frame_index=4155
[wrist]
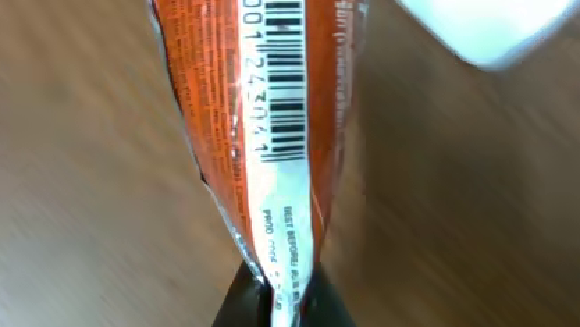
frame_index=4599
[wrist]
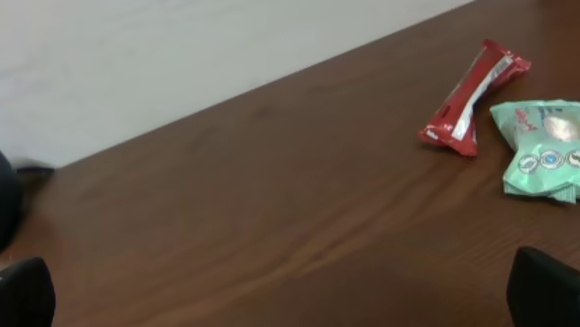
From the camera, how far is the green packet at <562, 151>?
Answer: I'd say 308mm.
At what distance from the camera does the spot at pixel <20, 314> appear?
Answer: I'd say 82mm.
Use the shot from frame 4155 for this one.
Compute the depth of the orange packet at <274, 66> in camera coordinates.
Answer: 73mm.
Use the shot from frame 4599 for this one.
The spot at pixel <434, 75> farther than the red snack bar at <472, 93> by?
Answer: I'd say 103mm.
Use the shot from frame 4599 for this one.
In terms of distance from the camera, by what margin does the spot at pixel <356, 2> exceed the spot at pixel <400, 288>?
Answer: The gap is 283mm.
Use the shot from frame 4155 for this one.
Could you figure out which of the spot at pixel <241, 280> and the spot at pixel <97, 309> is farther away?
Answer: The spot at pixel <97, 309>.
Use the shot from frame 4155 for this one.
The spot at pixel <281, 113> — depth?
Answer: Estimated at 75mm.
